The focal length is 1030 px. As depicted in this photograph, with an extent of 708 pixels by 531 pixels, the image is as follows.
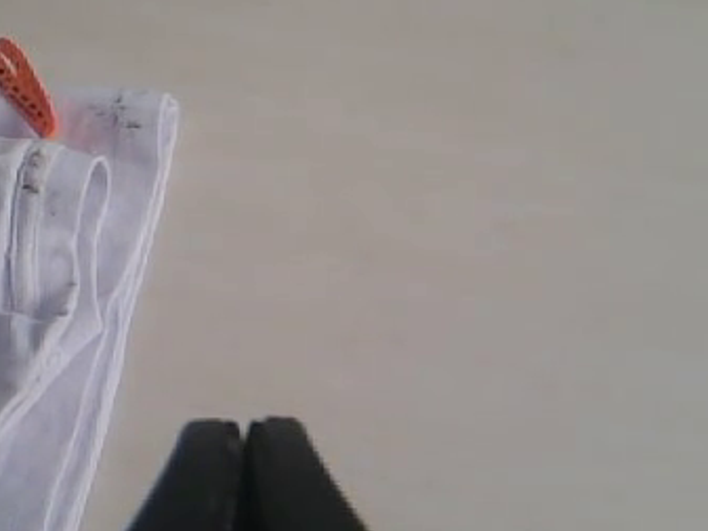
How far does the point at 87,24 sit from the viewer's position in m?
0.476

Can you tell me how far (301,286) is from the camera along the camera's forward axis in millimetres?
418

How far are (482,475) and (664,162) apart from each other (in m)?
0.178

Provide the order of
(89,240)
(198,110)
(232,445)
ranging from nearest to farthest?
1. (232,445)
2. (89,240)
3. (198,110)

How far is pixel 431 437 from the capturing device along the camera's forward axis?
1.289 ft

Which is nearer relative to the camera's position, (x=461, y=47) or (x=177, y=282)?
(x=177, y=282)

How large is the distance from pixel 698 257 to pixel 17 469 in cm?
28.7

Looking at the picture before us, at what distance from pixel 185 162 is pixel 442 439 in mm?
158

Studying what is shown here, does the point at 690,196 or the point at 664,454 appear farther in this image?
the point at 690,196

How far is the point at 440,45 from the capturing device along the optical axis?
499mm

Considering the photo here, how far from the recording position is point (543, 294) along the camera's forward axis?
0.433m

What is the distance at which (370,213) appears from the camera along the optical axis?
442mm

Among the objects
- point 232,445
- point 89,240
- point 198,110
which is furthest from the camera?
point 198,110

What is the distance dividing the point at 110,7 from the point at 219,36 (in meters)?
0.055

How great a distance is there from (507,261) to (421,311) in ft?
0.151

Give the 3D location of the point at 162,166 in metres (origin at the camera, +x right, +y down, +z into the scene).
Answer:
(-0.080, -0.041, 0.426)

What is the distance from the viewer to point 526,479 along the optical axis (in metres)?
0.390

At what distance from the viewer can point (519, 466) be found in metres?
0.392

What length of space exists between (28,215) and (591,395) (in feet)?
0.743

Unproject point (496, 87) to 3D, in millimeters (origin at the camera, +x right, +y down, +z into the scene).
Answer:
(66, -83, 490)

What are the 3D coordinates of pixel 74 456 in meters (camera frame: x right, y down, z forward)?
(-0.098, 0.068, 0.361)

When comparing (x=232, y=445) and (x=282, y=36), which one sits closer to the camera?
(x=232, y=445)

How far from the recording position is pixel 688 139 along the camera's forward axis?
0.488 metres
